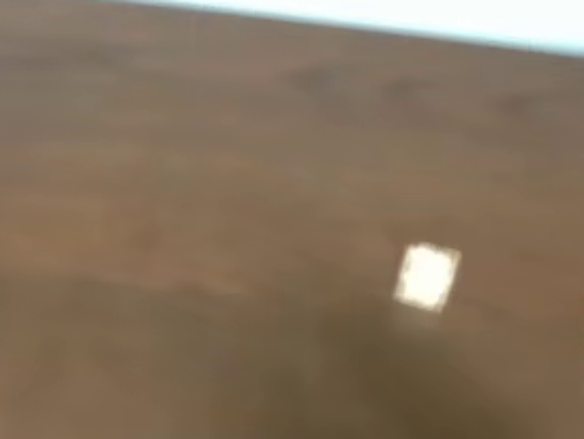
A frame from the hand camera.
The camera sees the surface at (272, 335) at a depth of 48 cm.
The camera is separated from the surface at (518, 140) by 62 cm.
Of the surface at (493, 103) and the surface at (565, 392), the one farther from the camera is the surface at (493, 103).
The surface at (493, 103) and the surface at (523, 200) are 13 cm apart.
